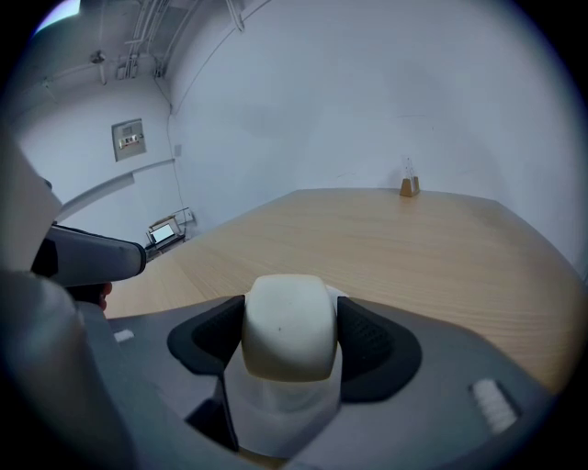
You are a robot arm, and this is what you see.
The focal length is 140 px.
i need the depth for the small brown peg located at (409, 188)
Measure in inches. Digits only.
14.0
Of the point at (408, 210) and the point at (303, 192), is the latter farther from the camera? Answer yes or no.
yes
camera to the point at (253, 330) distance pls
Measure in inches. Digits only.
2.7
